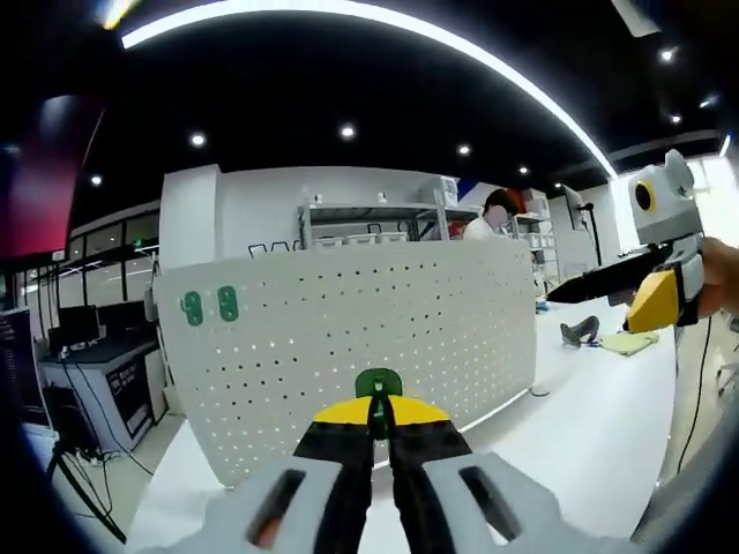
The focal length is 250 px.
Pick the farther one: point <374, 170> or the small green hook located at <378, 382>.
Point <374, 170>.
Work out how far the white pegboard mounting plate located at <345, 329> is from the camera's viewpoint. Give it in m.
0.327 m.
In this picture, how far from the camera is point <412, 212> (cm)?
284.2 cm.
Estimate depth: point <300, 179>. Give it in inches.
105.8 in.
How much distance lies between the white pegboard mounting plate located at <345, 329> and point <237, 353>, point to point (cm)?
15.3 cm.
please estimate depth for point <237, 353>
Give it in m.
0.273 m.
